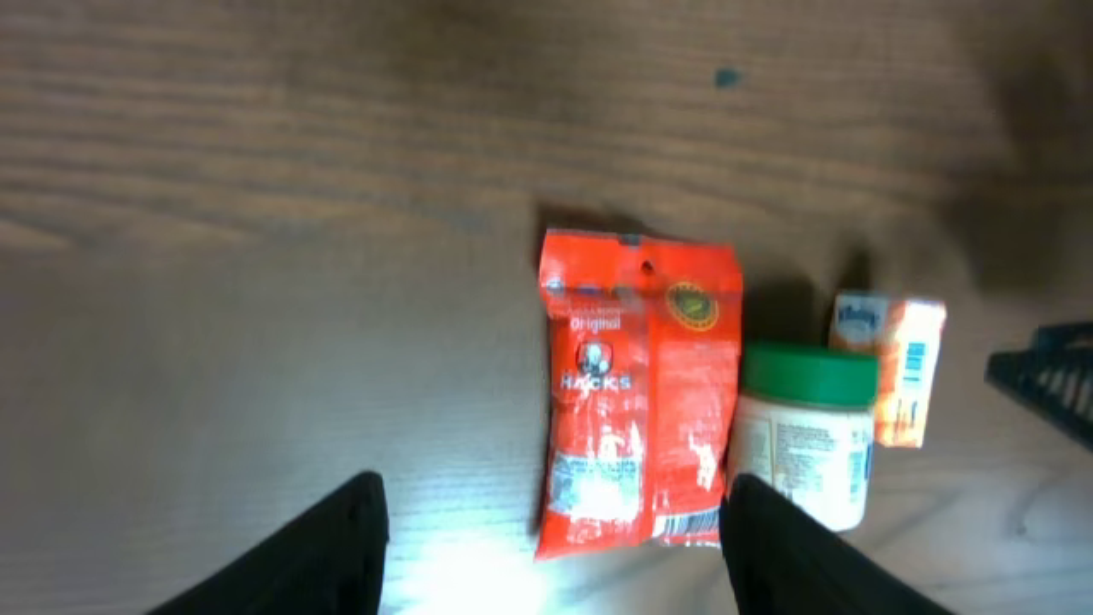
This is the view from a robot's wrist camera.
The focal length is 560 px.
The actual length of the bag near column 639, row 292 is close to 153 mm.
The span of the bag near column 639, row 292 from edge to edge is 91 mm.
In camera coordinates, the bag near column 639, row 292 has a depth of 275 mm.
